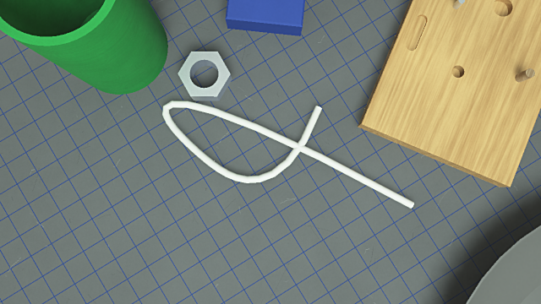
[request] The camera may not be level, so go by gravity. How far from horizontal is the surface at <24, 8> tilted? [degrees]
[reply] 90 deg
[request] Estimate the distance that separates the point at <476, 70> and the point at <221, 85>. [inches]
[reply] 7.1 in
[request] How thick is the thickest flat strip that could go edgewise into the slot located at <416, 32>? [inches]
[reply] 0.3 in
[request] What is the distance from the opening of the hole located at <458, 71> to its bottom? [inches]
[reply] 0.3 in
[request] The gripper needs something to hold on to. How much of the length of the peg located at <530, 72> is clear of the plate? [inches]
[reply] 0.6 in
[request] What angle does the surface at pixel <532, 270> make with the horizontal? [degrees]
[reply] 26 deg
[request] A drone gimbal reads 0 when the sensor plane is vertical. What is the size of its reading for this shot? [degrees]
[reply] 85 deg
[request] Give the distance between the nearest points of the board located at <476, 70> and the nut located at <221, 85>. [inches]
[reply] 3.9 in
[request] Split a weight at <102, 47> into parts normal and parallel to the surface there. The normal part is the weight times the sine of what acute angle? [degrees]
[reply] 0 deg
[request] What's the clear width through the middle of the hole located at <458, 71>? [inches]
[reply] 0.4 in
